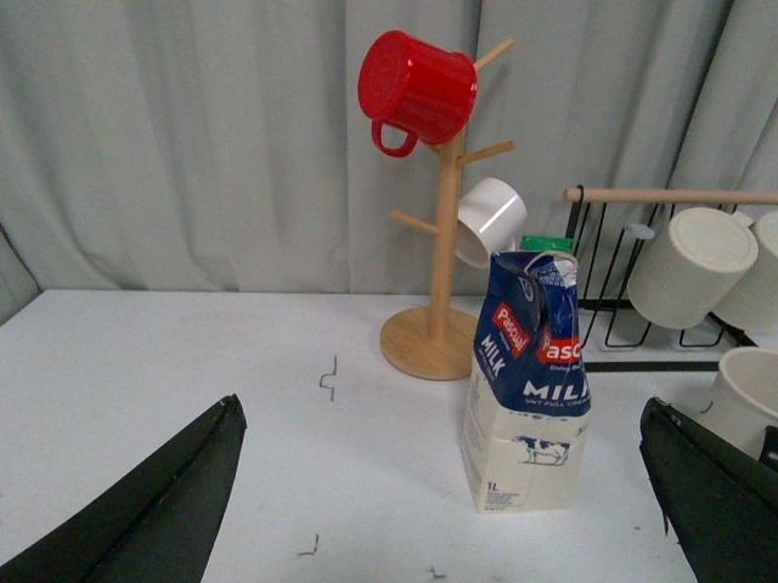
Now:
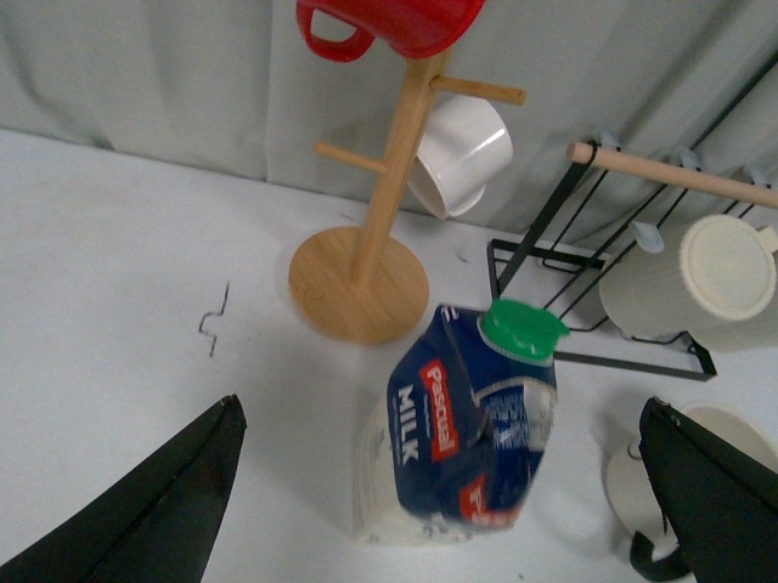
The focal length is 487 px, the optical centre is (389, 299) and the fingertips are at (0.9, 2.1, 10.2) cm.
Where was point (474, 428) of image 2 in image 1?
[534, 314]
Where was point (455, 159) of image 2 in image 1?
[488, 218]
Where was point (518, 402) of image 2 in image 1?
[552, 266]
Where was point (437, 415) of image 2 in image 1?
[511, 336]
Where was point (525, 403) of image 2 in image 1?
[557, 266]
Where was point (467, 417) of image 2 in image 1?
[528, 311]
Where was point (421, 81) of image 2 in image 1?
[450, 162]
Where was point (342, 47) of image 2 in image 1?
[399, 150]
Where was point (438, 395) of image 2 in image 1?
[508, 325]
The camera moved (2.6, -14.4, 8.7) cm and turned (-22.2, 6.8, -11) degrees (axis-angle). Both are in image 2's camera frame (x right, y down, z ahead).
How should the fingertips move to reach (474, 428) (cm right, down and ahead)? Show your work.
Match in image 1: (534, 314)
Lens distortion: small
Corrected for the turn = (534, 314) rotated by (22.2, -6.8, 11) degrees = (492, 145)
Shift in y = 145 − 428 = -283 px
Pixels from centre = 145 − 299 = -154 px
Depth = (focal length × move down − pixels from centre × move ahead) / shift = (487 × (-14.4) − (-154) × 8.7) / (-283) = (-7012.8 − (-1339.8)) / (-283) = -5673 / (-283) = 20.0 cm
Right of the camera = (x − centre x) × depth / focal length = (474 − 389) × 20.0 / 487 = 3.5 cm
Down from the camera = (y − centre y) × depth / focal length = (428 − 299) × 20.0 / 487 = 5.3 cm
Offset = (right, down, depth) − fingertips = (3.5, 5.3, 20.0) − (0.9, 2.1, 10.2) = (2.6, 3.2, 9.8) cm
Between the fingers? no
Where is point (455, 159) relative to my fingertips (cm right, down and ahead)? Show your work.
Match in image 1: (488, 218)
Lens distortion: small
Corrected for the turn = (488, 218) rotated by (22.2, -6.8, 11) degrees = (474, 23)
Shift in y = 23 − 159 = -136 px
Pixels from centre = 23 − 299 = -276 px
Depth = (focal length × move down − pixels from centre × move ahead) / shift = (487 × (-14.4) − (-276) × 8.7) / (-136) = (-7012.8 − (-2401.2)) / (-136) = -4611.6 / (-136) = 33.9 cm
Right of the camera = (x − centre x) × depth / focal length = (455 − 389) × 33.9 / 487 = 4.6 cm
Down from the camera = (y − centre y) × depth / focal length = (159 − 299) × 33.9 / 487 = -9.7 cm
Offset = (right, down, depth) − fingertips = (4.6, -9.7, 33.9) − (0.9, 2.1, 10.2) = (3.7, -11.8, 23.7) cm
Between the fingers? no
